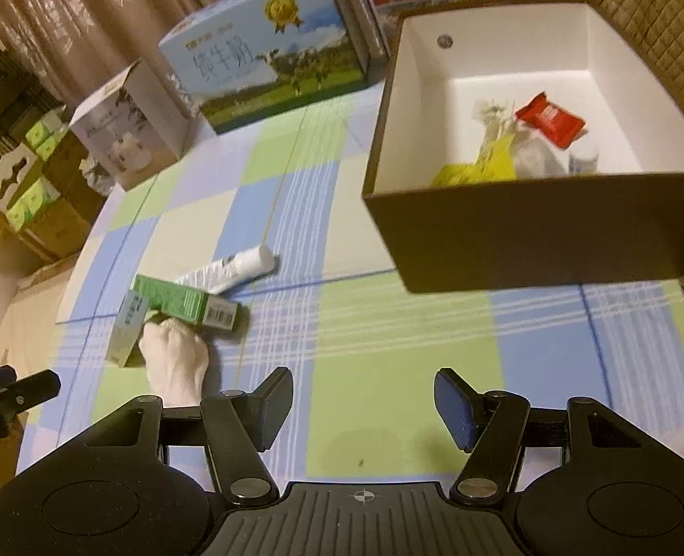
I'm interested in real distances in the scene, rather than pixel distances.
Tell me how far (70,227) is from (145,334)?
1.128 meters

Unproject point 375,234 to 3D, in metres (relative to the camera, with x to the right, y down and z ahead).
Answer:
(0.032, -0.042, 0.368)

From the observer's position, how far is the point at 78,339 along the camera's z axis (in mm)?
464

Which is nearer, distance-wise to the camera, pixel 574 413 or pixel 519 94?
pixel 574 413

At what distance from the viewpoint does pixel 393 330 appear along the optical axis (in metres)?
0.305

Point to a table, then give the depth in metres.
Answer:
(406,339), 0.296 metres

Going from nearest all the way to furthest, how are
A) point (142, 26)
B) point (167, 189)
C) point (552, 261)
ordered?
point (552, 261)
point (167, 189)
point (142, 26)

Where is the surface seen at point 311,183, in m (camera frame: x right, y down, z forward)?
(-0.036, -0.111, 0.448)

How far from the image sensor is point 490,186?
7.86 inches

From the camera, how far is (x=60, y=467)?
5.2 cm

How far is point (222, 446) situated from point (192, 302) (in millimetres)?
278

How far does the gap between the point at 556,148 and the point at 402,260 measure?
0.748 feet

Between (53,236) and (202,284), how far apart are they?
3.792 ft

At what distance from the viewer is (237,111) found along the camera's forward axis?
57.1cm

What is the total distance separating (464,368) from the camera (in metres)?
0.266

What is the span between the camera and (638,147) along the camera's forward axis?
0.951 ft

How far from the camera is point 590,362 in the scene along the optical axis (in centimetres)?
22.9

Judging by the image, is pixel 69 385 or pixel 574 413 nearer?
pixel 574 413
